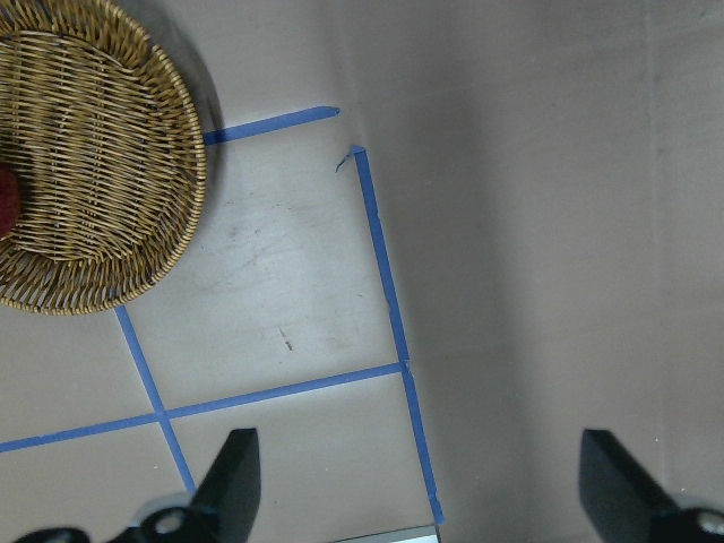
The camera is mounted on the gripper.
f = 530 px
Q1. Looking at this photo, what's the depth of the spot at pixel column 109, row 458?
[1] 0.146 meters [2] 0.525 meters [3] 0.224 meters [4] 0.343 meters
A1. 2

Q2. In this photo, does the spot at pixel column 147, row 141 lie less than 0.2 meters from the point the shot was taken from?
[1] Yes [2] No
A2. 2

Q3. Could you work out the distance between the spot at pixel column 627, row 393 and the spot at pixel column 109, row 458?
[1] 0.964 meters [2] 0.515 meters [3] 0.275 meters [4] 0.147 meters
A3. 2

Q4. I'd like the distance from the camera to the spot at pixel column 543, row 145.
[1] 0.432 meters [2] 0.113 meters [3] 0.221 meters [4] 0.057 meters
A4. 1

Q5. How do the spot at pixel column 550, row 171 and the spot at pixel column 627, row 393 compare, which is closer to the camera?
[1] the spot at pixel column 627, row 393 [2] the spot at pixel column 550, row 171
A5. 2

